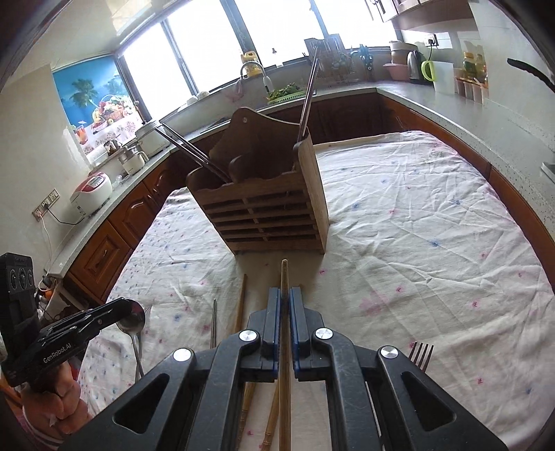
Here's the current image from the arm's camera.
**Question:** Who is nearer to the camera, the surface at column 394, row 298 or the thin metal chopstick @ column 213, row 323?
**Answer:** The surface at column 394, row 298.

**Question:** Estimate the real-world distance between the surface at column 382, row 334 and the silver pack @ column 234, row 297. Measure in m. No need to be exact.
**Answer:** I'd need a view that shows the silver pack, and this one doesn't.

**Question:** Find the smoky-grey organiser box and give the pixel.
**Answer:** I don't see the smoky-grey organiser box anywhere in the frame.

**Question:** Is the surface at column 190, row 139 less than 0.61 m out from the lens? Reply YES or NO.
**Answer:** NO.

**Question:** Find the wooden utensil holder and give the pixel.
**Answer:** column 267, row 205

